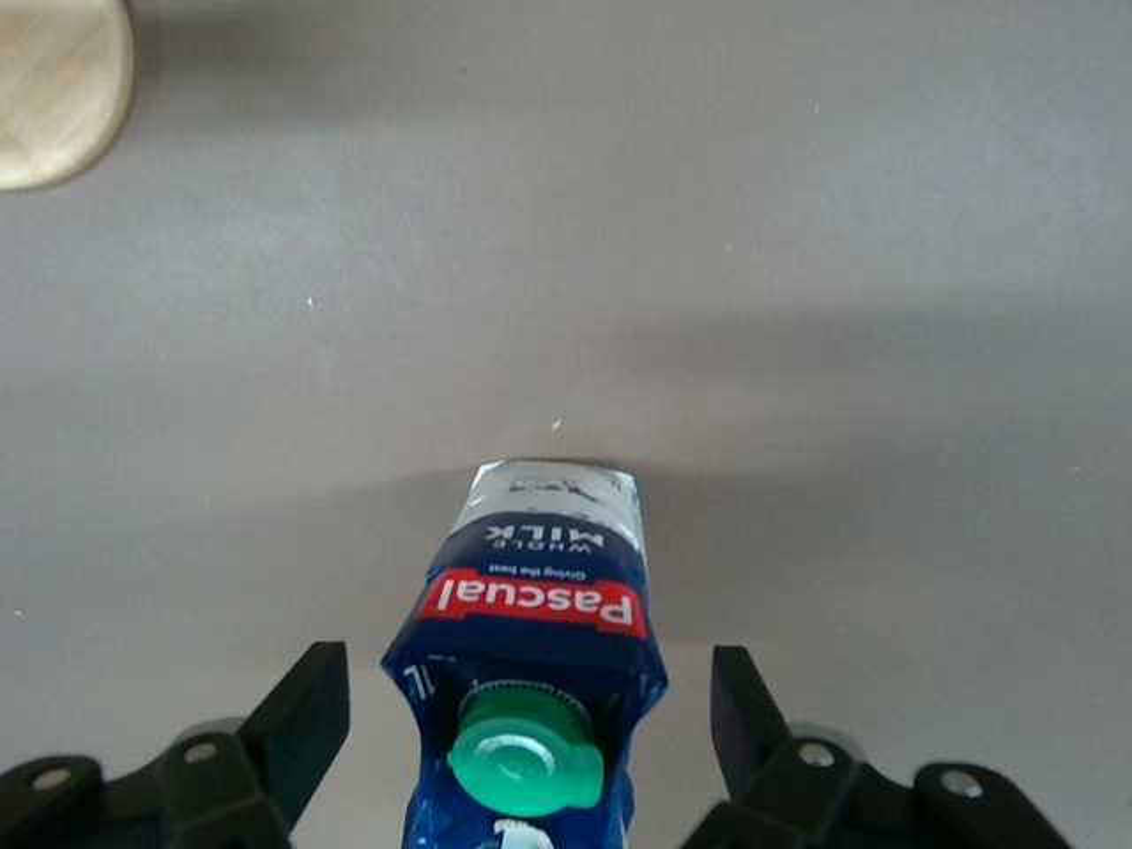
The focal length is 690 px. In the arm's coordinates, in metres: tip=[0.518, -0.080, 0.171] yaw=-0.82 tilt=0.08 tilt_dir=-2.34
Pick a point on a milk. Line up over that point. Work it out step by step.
Milk: pixel (535, 683)
Where the gripper would land: (528, 691)
Gap right in the picture ≈ 0.003 m
Gap up in the picture ≈ 0.007 m
Picture right, in the arm's axes = (cos(yaw), sin(yaw)) = (cos(-0.82), sin(-0.82)) = (0.682, -0.731)
Picture up, in the arm's axes = (-sin(yaw), cos(yaw)) = (0.731, 0.682)
Move = gap right × picture right + gap up × picture up = 0.003 × (0.682, -0.731) + 0.007 × (0.731, 0.682) = (0.007, 0.003) m
New position = tip + move = (0.518, -0.080) + (0.007, 0.003) = (0.525, -0.077) m
Length of the move = √(0.007² + 0.003²) = 0.008 m
Lined up already (within 0.02 m)? 0.008 < 0.02, so yes
